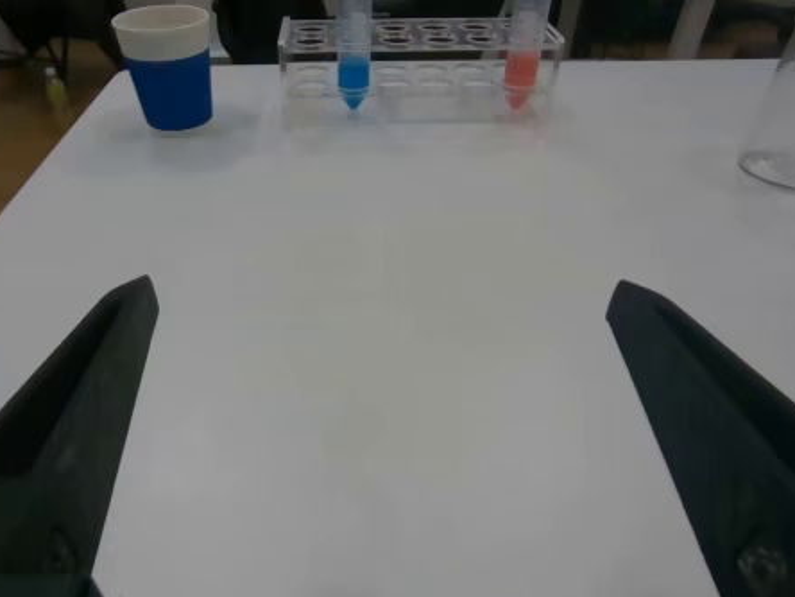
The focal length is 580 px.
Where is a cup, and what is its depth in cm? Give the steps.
Position in the image: (162, 33)
Edge pixels: (127, 69), (207, 67)
Size in pixels = √((207 - 127)² + (69 - 67)²) = 80 px
Actual size ≈ 6.4 cm
Distance from the camera = focal length × actual size / size in pixels = 580 × 6.4 / 80 = 46.4 cm
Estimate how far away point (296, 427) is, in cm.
27.4
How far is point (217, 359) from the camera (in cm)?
30.7
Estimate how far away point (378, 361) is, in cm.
30.4
